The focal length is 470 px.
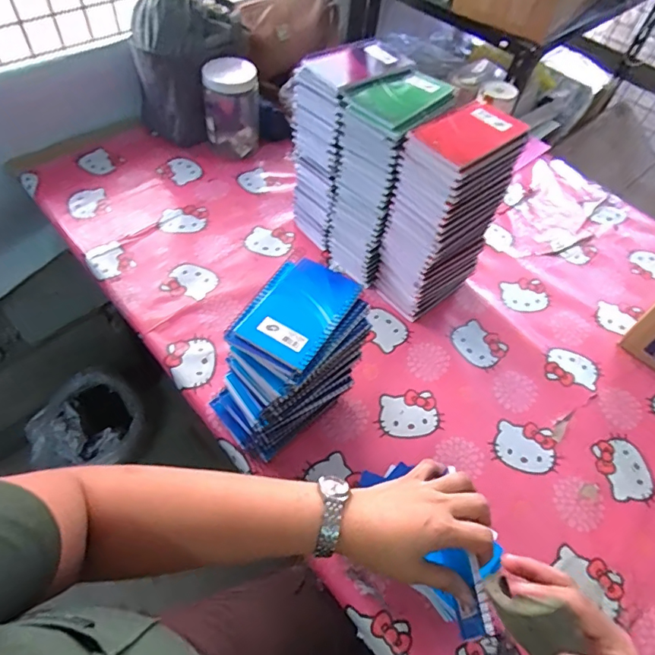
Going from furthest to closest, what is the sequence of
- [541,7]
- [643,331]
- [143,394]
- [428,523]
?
[143,394] → [541,7] → [643,331] → [428,523]

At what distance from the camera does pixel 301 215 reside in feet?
2.723

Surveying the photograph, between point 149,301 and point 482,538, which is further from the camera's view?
point 149,301

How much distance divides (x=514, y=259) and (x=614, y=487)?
1.313 ft

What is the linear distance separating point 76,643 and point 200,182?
78.5 centimetres

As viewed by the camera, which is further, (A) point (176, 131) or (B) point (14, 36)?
(A) point (176, 131)

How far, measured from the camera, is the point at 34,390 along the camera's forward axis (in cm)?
114.6

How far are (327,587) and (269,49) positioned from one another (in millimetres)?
961

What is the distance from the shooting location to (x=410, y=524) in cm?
38.0

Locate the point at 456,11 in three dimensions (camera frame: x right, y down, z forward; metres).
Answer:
(0.274, -0.672, 1.004)

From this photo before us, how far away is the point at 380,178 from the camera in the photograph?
0.616 metres

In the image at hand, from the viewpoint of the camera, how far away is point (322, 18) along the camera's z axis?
3.277 feet

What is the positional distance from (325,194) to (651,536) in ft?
2.071

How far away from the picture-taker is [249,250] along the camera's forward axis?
797 millimetres

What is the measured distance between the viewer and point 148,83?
2.894 ft

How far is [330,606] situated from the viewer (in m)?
0.534

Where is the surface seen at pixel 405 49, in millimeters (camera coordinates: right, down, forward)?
(244, -872, 1476)

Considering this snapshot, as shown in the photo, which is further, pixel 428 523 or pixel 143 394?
pixel 143 394

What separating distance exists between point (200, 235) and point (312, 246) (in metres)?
0.197

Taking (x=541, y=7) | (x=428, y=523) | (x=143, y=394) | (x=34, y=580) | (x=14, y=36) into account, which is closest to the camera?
(x=34, y=580)

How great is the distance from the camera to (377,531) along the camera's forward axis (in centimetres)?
37.8

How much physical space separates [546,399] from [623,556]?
0.208 metres

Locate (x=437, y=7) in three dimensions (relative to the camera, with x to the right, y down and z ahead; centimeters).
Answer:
(25.9, -75.6, 111.4)
